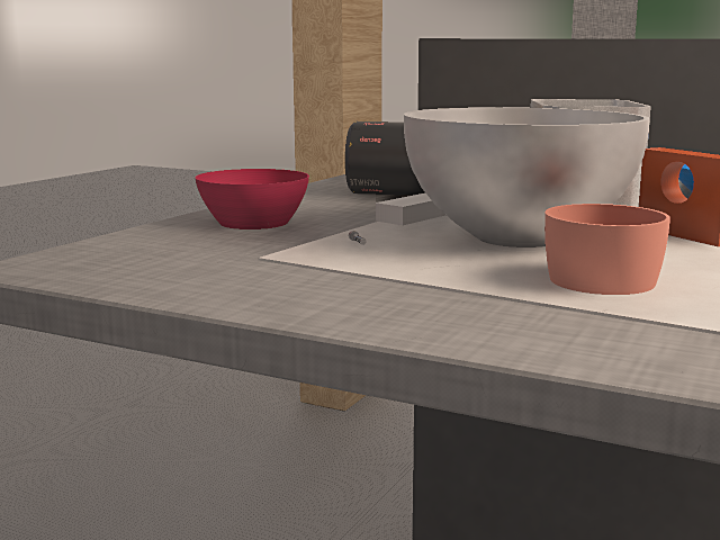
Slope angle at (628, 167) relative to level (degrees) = 72
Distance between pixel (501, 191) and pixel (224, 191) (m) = 0.24
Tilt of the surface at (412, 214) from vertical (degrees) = 0
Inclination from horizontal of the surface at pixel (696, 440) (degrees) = 90
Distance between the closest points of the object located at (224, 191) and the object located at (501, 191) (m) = 0.10
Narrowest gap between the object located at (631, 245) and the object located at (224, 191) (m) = 0.24
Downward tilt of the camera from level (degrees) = 14
